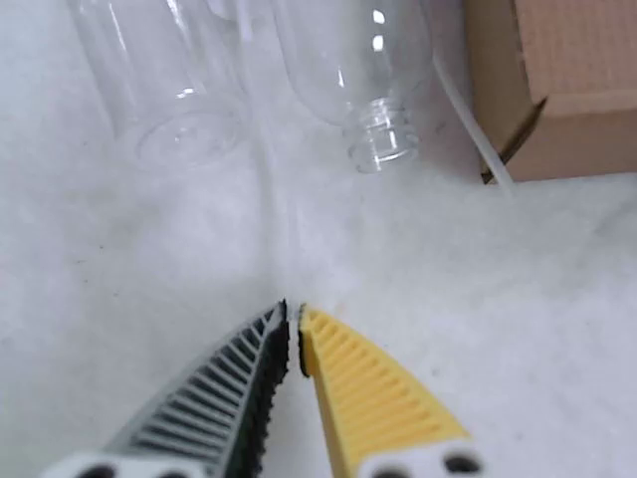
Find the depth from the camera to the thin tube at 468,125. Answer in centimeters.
17.5

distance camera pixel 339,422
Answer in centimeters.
9.2

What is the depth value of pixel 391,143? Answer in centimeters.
15.2

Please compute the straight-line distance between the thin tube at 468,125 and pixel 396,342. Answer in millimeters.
87

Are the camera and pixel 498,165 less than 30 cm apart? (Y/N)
Y

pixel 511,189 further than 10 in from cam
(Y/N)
N

